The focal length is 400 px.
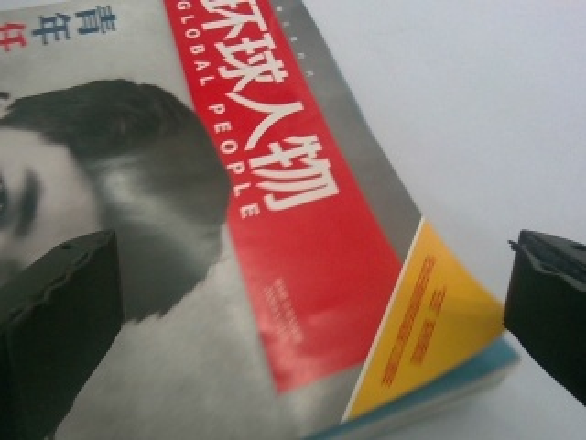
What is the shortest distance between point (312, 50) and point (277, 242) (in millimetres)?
100

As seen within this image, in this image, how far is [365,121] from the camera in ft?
0.543

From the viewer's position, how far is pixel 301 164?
151mm

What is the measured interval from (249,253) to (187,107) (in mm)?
70

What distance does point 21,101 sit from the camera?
15.4 cm

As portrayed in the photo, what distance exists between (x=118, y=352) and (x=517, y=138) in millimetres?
172

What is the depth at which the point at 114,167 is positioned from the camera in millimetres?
144

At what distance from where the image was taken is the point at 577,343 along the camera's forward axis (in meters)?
0.069

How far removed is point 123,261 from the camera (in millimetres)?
128

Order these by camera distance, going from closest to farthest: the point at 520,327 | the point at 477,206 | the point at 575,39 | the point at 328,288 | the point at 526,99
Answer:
the point at 520,327 → the point at 328,288 → the point at 477,206 → the point at 526,99 → the point at 575,39

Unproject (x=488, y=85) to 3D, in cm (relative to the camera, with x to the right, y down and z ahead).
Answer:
(8.8, -6.1, 18.3)

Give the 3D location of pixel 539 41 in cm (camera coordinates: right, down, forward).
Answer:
(12.2, -8.8, 20.1)

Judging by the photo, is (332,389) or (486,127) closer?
(332,389)

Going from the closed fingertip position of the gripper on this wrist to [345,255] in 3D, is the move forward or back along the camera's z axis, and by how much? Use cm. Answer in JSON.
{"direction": "forward", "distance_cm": 2.0}

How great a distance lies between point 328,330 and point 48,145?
122 millimetres

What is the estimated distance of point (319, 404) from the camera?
4.34 inches

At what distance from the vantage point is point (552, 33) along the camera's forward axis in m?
0.204

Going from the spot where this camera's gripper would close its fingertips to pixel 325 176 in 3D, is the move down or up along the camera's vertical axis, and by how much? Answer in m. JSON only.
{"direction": "up", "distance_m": 0.025}

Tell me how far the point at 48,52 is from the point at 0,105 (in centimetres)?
3.3

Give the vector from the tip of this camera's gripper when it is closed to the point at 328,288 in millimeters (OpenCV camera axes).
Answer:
(7, 13, 14)

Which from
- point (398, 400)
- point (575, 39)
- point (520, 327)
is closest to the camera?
point (520, 327)

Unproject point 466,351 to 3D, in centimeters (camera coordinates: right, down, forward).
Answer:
(4.7, 3.6, 10.9)

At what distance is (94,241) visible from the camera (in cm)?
8.1

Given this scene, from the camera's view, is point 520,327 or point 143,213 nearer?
point 520,327

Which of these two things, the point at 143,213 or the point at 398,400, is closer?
the point at 398,400

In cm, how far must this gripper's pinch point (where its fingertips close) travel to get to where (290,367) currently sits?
3.5

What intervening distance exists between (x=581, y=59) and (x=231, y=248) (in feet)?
0.630
